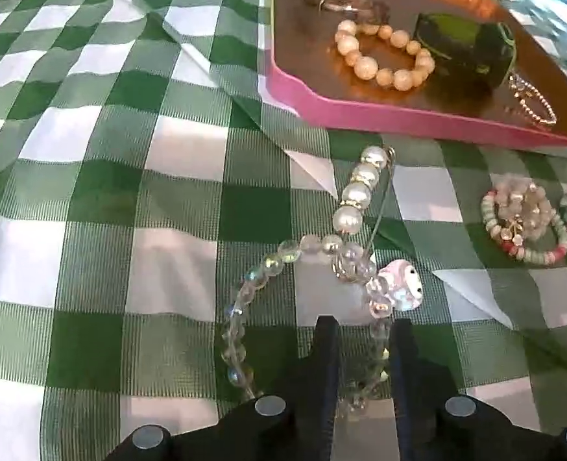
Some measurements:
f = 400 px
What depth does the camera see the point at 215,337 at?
0.121 metres
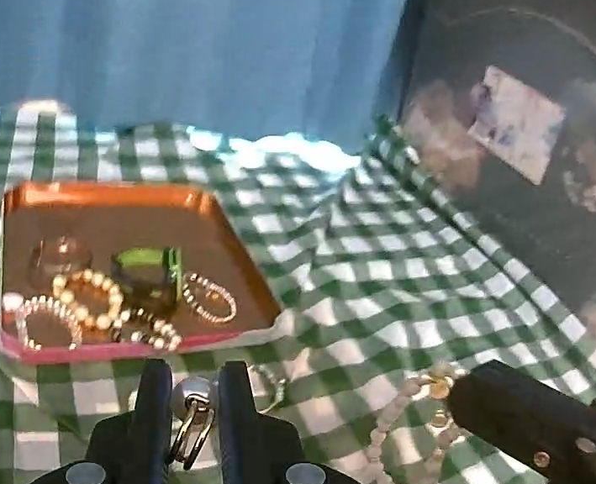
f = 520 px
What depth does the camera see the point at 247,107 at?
0.739 metres
